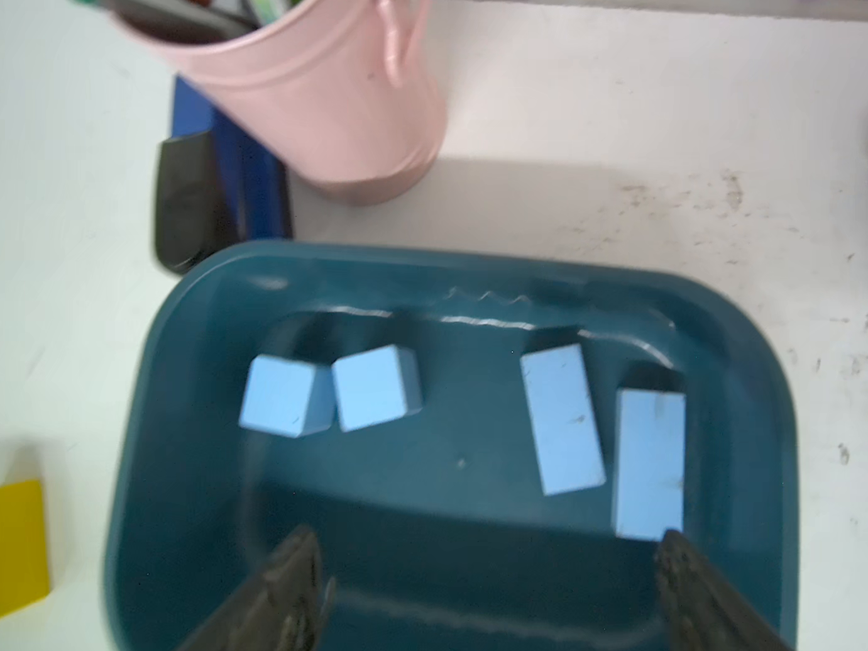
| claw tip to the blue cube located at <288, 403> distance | 14 cm. |
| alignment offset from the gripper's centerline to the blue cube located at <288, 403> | 9 cm left and 3 cm down. |
